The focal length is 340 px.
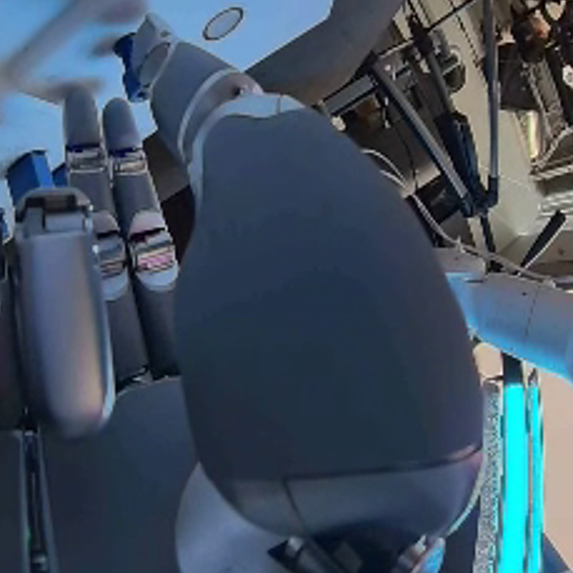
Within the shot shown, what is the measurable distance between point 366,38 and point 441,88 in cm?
35.2

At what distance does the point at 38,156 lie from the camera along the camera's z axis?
13.3 centimetres

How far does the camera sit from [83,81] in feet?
0.365

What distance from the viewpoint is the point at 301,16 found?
7.84 inches

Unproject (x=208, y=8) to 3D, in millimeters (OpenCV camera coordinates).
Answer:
(-31, -96, 122)

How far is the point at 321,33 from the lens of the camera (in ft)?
0.878

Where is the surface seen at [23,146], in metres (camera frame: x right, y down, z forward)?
(-0.125, -0.048, 0.121)

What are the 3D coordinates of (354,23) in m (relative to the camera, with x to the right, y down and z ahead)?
(0.077, -0.202, 0.291)

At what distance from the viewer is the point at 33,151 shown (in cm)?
13.0

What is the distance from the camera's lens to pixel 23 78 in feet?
0.282

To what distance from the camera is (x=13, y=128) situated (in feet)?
0.348

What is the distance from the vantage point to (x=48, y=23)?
74 mm

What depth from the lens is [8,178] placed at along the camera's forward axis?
130 mm
